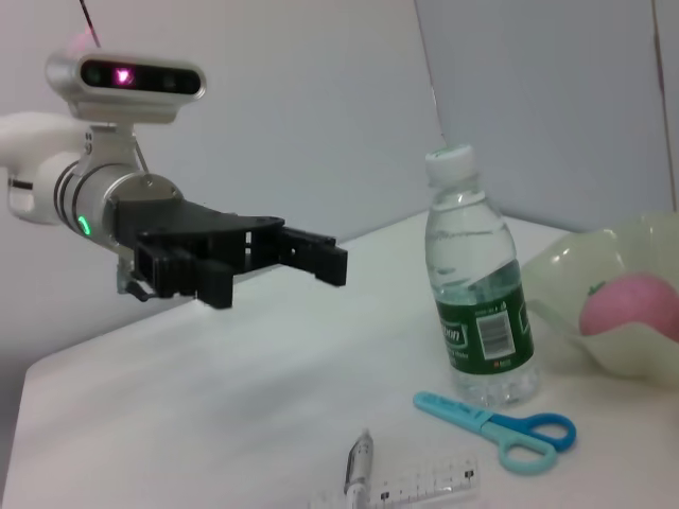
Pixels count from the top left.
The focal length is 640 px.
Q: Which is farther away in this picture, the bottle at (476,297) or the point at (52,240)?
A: The point at (52,240).
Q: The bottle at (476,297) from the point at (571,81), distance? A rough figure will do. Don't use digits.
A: Thirty-three centimetres.
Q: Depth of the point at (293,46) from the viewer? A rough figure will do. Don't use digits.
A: Eighty-two centimetres.
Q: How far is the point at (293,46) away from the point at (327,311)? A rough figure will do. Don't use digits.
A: Thirty-six centimetres.
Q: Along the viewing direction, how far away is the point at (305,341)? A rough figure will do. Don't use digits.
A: Sixty-three centimetres.
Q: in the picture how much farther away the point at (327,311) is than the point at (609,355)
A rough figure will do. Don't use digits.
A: Twenty-eight centimetres.
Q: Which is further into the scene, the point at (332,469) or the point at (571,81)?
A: The point at (571,81).
